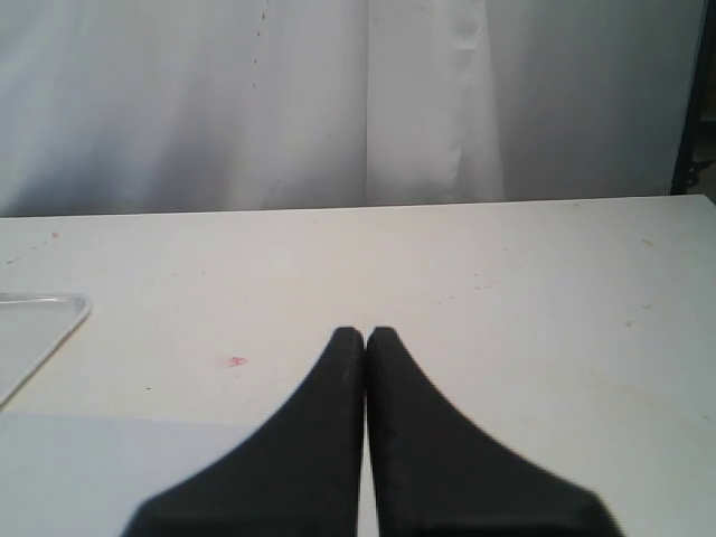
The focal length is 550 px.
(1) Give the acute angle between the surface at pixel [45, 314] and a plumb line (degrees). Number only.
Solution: 90
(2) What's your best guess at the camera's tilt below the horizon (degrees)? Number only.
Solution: 32
